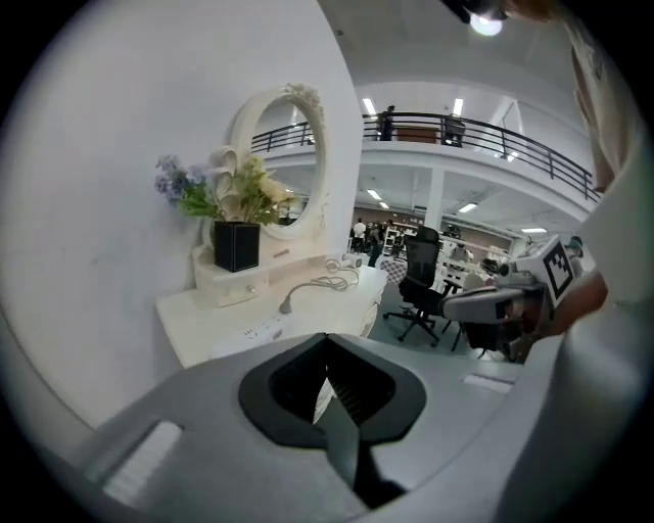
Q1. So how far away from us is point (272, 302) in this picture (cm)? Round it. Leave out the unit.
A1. 42

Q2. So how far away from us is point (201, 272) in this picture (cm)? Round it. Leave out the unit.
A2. 34

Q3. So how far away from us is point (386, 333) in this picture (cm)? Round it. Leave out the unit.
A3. 160

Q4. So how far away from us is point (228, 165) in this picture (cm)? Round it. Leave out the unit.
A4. 35

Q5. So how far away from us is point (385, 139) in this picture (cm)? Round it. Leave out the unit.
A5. 259

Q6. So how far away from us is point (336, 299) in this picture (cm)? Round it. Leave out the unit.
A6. 50

